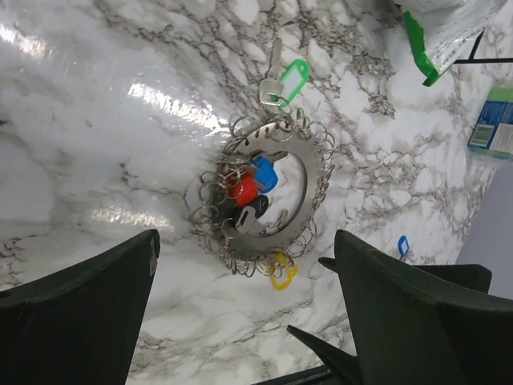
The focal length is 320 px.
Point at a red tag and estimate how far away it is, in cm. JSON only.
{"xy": [244, 192], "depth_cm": 25.8}
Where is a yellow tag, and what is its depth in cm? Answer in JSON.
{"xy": [291, 270], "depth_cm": 35.9}
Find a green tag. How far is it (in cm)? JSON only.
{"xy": [294, 78], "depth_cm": 27.7}
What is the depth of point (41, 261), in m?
0.196
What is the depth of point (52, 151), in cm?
18.2
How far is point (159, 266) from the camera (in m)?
0.252
